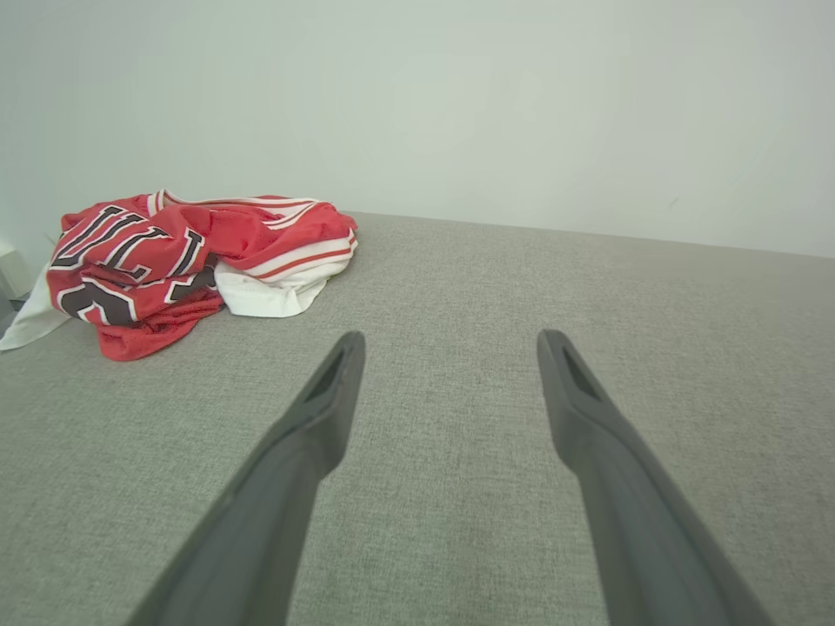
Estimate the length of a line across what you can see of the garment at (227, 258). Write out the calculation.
Real size ≈ 24.0 cm
Endpoints: (30, 298), (353, 233)
Size in the image = √((353 − 30)² + (298 − 233)²) = 329 px
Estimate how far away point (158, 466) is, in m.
0.20
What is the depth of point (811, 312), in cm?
33.0
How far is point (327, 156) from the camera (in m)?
0.62
